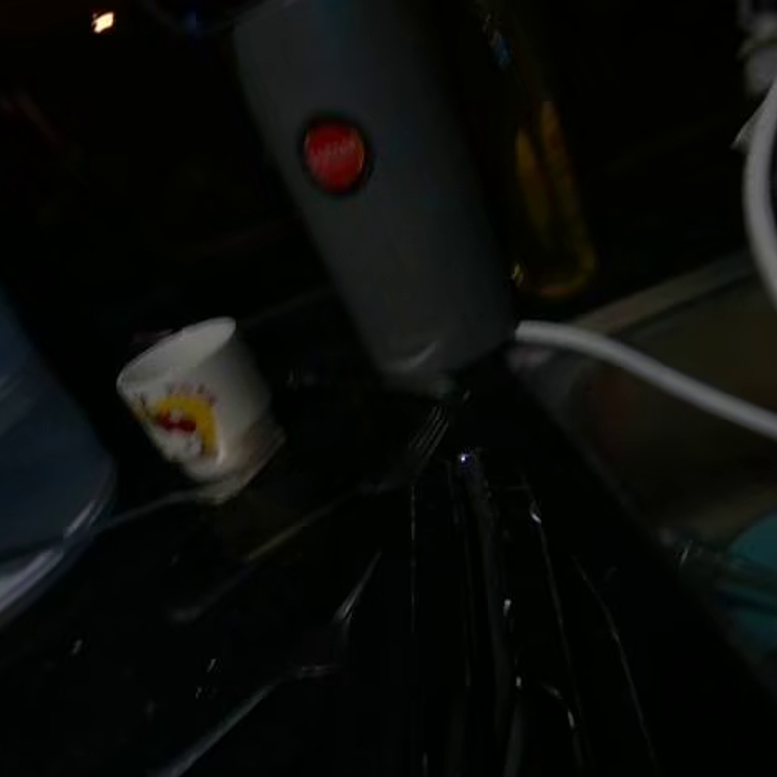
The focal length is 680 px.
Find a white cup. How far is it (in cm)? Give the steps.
Position in the image: (196, 392)
Opposite edges: (157, 444), (258, 374)
Size in pixels = √((258 − 157)² + (444 − 374)²) = 123 px
Real size ≈ 8.0 cm
Depth = focal length × real size / size in pixels = 680 × 8.0 / 123 = 44.2 cm
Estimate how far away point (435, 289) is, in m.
0.429
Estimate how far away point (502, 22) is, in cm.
41.9
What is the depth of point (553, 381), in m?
0.462
